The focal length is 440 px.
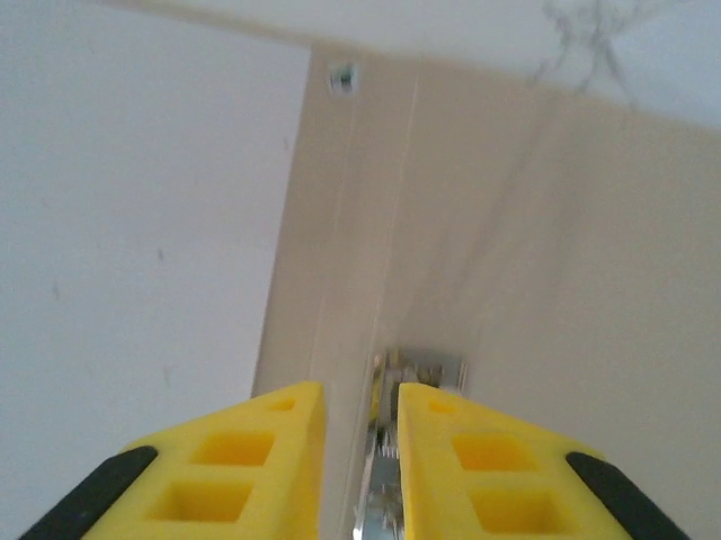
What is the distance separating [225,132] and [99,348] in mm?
87

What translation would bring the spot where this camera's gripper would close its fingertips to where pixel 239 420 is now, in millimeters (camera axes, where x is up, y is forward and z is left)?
(4, -22, 21)

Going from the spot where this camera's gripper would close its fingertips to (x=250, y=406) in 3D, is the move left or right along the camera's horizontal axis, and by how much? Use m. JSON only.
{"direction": "left", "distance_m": 0.020}

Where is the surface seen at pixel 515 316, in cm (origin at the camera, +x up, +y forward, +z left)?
(-1.8, 16.7, -5.9)

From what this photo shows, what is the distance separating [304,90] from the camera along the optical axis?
158 millimetres

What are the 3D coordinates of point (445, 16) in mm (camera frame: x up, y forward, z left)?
(94, 163, -32)

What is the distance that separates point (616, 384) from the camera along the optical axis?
17.1cm

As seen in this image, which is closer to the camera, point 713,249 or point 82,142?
point 82,142

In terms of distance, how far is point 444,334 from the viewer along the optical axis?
164mm

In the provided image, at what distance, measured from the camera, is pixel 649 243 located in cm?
17.2

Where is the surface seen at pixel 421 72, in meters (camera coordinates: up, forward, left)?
(0.072, 0.162, -0.023)

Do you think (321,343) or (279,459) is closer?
(279,459)

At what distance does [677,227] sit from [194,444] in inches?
7.48

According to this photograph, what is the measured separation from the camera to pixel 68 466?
0.151 metres

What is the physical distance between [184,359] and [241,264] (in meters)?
0.039

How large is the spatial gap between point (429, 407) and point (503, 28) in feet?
0.493

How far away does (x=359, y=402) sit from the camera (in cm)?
16.1

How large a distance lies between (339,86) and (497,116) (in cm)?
6.0

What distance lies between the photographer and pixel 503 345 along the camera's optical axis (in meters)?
0.166

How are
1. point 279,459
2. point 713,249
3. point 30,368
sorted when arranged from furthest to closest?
point 713,249 → point 30,368 → point 279,459

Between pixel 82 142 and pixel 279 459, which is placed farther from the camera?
pixel 82 142

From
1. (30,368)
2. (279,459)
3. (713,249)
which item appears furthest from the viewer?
(713,249)

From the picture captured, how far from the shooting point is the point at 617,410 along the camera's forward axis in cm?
17.1

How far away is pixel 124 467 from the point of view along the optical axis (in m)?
0.059

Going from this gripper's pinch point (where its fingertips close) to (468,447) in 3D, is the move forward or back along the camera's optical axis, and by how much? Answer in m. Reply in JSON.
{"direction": "back", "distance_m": 0.026}

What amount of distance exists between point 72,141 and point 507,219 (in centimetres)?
15.7

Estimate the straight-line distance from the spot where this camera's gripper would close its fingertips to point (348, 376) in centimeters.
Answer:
6.6
